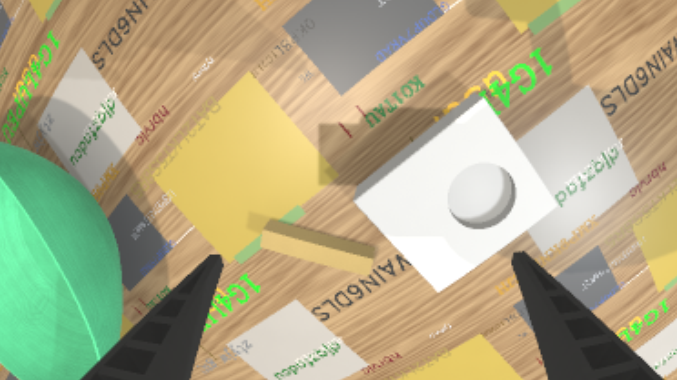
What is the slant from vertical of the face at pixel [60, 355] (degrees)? about 24 deg
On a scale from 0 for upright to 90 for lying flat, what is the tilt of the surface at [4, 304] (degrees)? about 25 deg
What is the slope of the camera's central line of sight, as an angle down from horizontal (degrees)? about 69 deg
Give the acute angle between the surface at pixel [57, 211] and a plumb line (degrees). about 16 deg
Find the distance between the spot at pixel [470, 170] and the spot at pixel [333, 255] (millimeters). about 86 mm
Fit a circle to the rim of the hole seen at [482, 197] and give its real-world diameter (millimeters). about 35 mm
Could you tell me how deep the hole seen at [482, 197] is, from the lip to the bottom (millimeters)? about 8 mm
